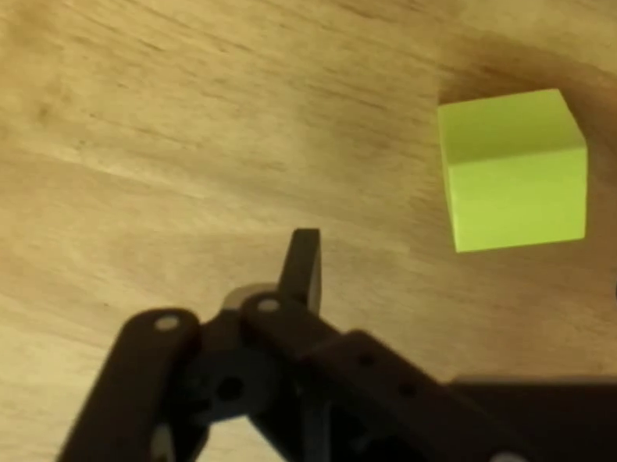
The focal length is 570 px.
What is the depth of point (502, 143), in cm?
14.2
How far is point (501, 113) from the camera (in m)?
0.15
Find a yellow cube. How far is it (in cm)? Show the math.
Pixel: (518, 174)
Endpoints: (507, 95), (526, 245)
Size in pixels = √((526 - 507)² + (245 - 95)²) = 151 px
Actual size ≈ 4.0 cm
Depth = focal length × actual size / size in pixels = 570 × 4.0 / 151 = 15.1 cm
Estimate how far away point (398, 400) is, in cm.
8.3
